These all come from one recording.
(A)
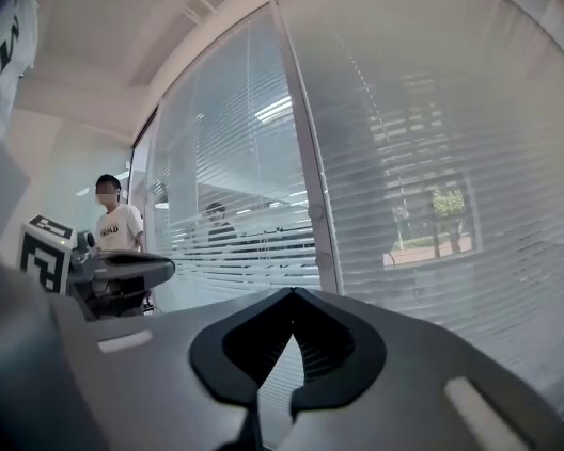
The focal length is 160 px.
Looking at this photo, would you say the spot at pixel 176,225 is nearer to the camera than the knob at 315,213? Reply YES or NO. NO
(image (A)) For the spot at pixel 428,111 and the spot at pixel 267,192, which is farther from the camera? Of the pair the spot at pixel 428,111 and the spot at pixel 267,192, the one farther out is the spot at pixel 267,192.
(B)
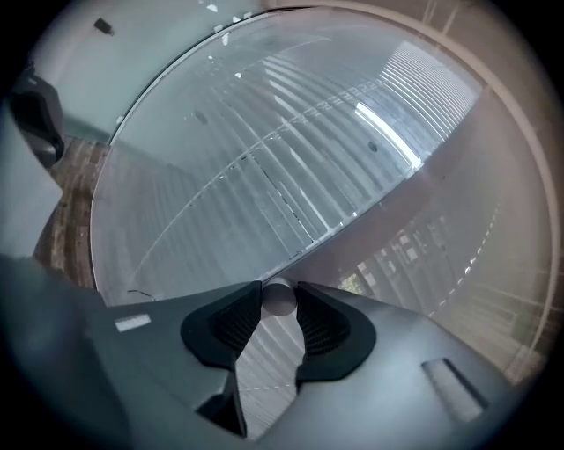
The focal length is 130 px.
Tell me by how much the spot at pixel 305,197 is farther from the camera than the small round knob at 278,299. How much farther the spot at pixel 305,197 is than the small round knob at 278,299 from the camera: 4.4 cm.
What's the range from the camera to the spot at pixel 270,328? The distance between the lens and the spot at pixel 270,328 is 14.0 cm.
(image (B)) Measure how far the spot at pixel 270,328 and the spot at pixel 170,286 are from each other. In the real scene, the spot at pixel 270,328 and the spot at pixel 170,286 are separated by 19.3 cm, point to point.
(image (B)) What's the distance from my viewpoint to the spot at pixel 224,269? The range from the camera to the spot at pixel 224,269 is 16.3 cm.
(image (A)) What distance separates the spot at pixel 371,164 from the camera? The spot at pixel 371,164 sits 23.0 cm from the camera.
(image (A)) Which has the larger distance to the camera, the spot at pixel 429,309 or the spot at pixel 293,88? Seen from the camera, of the spot at pixel 429,309 and the spot at pixel 293,88 the further one is the spot at pixel 293,88.
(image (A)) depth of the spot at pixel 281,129 The range from the camera to the spot at pixel 281,129 is 31.9 cm.
